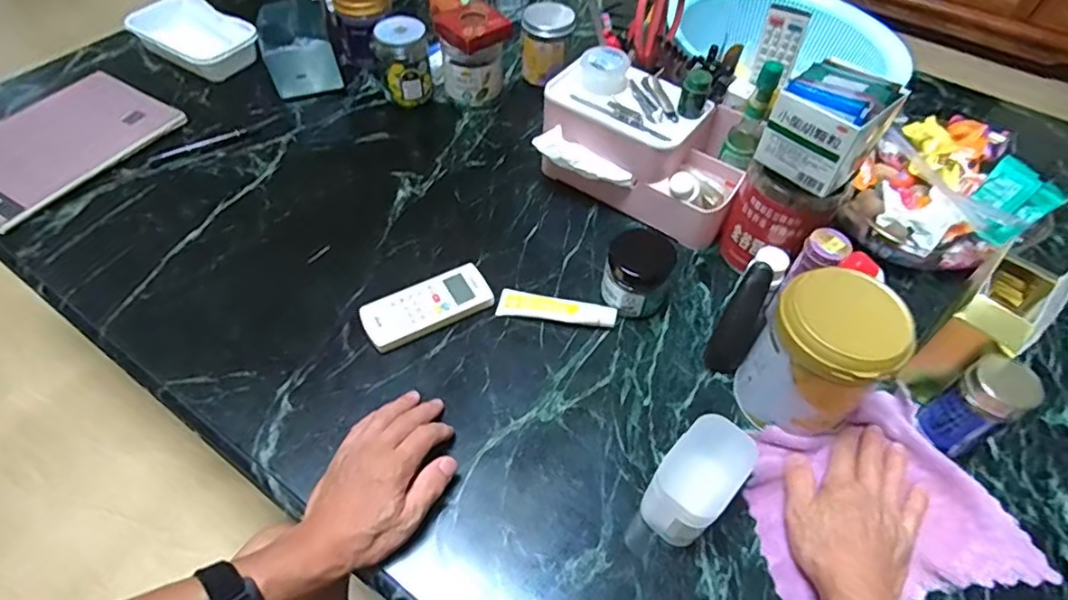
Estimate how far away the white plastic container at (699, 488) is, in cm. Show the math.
Opposite edges: (739, 427), (655, 532)
Actual size ~ 10.9 cm
Apparent size = sqrt((739 - 655)**2 + (532 - 427)**2) = 134 px
Focal length ~ 580 px
Depth = focal length * actual size / apparent size = 580 * 10.9 / 134 = 47.2 cm
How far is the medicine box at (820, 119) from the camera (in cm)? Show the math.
Opposite edges: (858, 68), (791, 182)
Actual size ~ 12.2 cm
Apparent size = sqrt((858 - 791)**2 + (182 - 68)**2) = 132 px
Depth = focal length * actual size / apparent size = 580 * 12.2 / 132 = 53.6 cm
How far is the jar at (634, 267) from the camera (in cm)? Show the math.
Opposite edges: (639, 226), (639, 318)
Actual size ~ 9.6 cm
Apparent size = 318 - 226 = 92 px
Depth = focal length * actual size / apparent size = 580 * 9.6 / 92 = 60.5 cm
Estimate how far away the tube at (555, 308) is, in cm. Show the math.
Opposite edges: (498, 302), (616, 314)
Actual size ~ 12.6 cm
Apparent size = sqrt((616 - 498)**2 + (314 - 302)**2) = 119 px
Depth = focal length * actual size / apparent size = 580 * 12.6 / 119 = 61.4 cm
